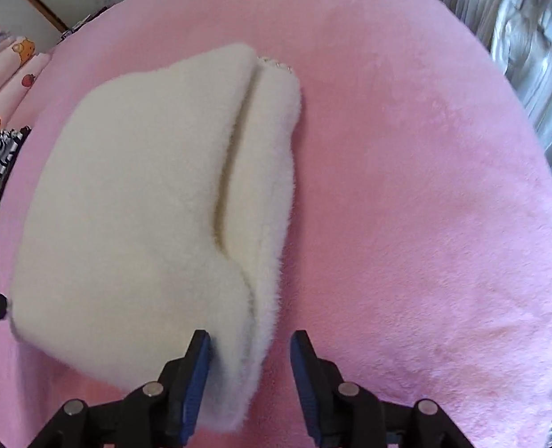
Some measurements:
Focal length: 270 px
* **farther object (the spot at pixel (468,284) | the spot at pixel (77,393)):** The spot at pixel (77,393)
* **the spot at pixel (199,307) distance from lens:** 14.8 centimetres
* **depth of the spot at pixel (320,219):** 19.7 centimetres
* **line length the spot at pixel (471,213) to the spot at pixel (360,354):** 13.5 centimetres
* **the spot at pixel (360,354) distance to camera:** 15.7 centimetres
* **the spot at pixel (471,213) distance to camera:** 17.4 centimetres
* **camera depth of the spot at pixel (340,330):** 16.6 centimetres
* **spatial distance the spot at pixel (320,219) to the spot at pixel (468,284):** 12.0 centimetres
